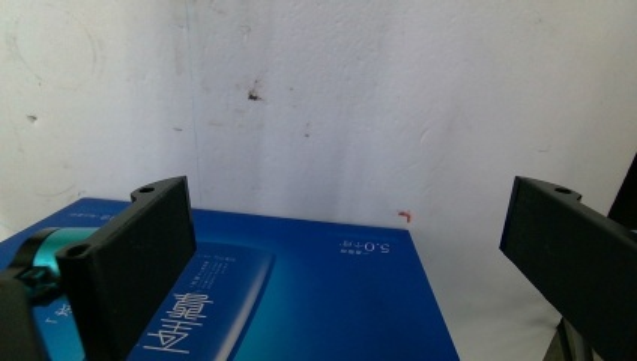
From where this photo was taken, how far away is the spot at x=153, y=44, in cm?
Answer:
20.2 cm
The spot at x=208, y=164 vs the spot at x=311, y=333: is the first one nearer the camera?
Answer:
No
Camera-to-spot at x=313, y=140 range, in cm?
Answer:
22.2 cm
depth of the spot at x=464, y=80
Report lengths in cm.
Answer:
20.4 cm
the depth at the spot at x=317, y=137, in cm?
Answer:
22.1 cm
How far is the spot at x=98, y=208 from where the picture was taken, in cm?
Answer:
22.9 cm
